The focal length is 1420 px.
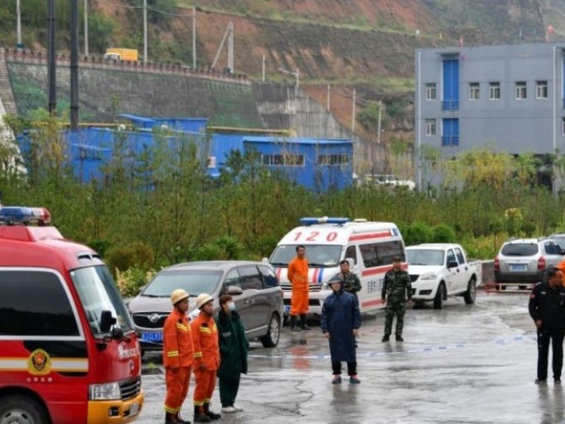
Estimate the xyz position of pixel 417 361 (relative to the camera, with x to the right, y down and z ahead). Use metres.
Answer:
(2.27, 2.52, 23.79)

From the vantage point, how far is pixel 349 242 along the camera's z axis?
3099 cm

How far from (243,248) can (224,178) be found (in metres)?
7.99

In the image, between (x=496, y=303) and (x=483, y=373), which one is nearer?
(x=483, y=373)

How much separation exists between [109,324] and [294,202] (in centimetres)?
2749

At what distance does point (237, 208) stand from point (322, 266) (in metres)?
10.8

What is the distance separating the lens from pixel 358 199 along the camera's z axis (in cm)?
4790

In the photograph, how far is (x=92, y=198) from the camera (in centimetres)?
3590

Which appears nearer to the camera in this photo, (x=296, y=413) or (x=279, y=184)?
(x=296, y=413)

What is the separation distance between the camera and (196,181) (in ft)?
134

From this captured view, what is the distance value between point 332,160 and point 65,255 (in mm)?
60707

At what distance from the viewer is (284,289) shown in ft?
98.9

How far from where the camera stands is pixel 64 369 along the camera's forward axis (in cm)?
1493

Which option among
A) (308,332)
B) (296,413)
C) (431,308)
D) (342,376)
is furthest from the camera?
(431,308)

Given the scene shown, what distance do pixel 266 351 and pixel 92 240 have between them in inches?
379

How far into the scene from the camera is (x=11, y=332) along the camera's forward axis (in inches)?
593

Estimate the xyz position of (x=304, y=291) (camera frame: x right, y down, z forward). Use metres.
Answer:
(0.45, 1.64, 29.23)

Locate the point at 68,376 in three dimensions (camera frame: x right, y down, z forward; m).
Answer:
(-2.22, 1.71, 14.92)

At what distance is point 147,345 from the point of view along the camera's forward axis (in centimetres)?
2411

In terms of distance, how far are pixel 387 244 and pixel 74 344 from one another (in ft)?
61.1

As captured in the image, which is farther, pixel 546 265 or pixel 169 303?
pixel 546 265

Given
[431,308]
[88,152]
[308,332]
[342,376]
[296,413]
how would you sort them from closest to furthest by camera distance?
[296,413]
[342,376]
[308,332]
[431,308]
[88,152]

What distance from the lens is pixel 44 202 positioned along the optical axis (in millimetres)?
34442
